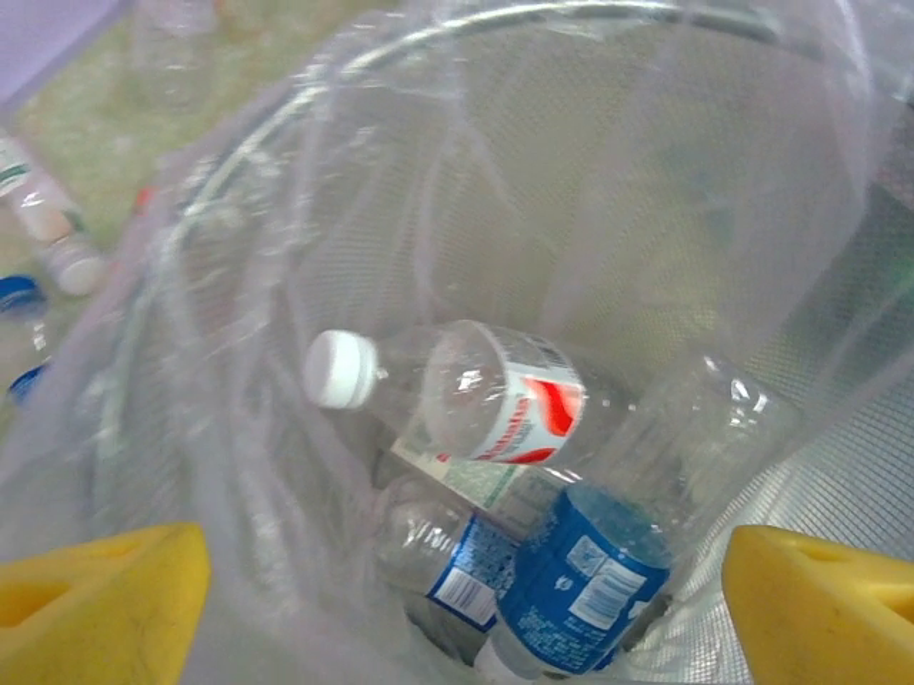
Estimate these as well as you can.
(1) In standard pixel coordinates, does the cap located at (340, 363) have a smaller x-coordinate than the white-capped bottle located at (496, 393)?
Solution: yes
(2) Which side edge of the image is the white-capped bottle located at (496, 393) not nearer to than the cap located at (340, 363), left or right?
Solution: left
